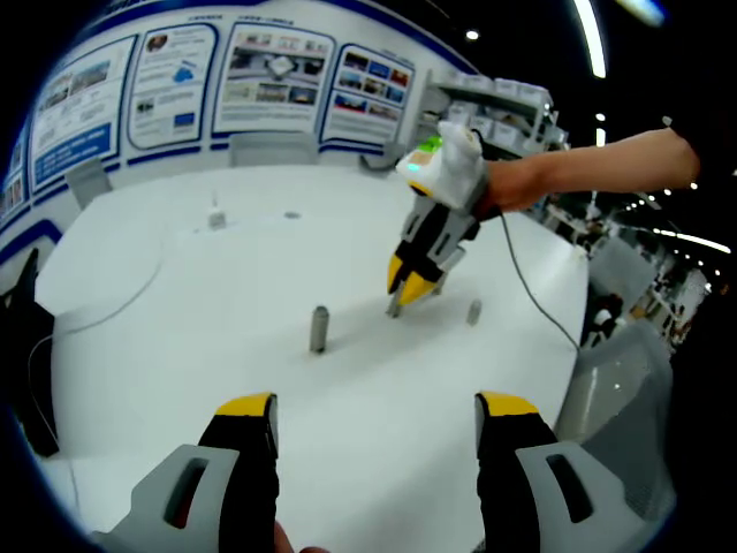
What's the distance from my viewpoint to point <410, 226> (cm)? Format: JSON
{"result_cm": 28.1}
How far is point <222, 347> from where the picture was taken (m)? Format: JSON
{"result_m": 0.214}
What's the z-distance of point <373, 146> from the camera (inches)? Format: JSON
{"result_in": 94.6}
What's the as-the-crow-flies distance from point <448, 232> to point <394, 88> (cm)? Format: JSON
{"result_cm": 270.7}
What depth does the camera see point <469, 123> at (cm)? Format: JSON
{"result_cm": 217.7}
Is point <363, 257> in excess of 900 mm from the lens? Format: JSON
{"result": false}
